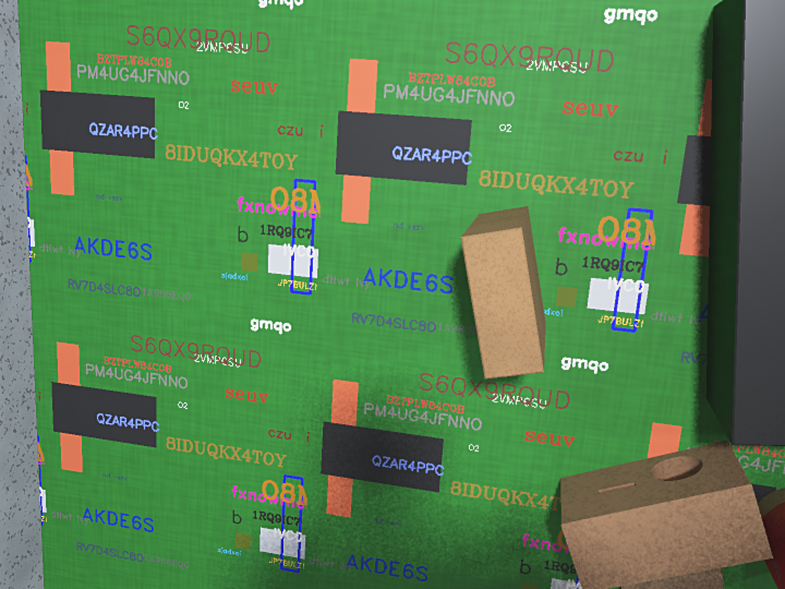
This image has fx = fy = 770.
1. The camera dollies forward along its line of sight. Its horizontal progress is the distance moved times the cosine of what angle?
approx. 73°
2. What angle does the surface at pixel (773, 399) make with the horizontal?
approx. 0°
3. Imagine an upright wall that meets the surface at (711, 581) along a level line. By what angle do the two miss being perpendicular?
approx. 0°
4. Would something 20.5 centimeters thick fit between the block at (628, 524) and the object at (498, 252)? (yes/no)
no
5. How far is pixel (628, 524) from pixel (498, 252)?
approx. 17.1 centimeters
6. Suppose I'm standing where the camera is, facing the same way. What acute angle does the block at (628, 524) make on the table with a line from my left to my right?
approx. 19°
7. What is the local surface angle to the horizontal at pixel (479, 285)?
approx. 0°
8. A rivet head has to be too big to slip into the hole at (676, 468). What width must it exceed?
approx. 2.9 centimeters
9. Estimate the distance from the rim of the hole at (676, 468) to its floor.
approx. 1.1 centimeters
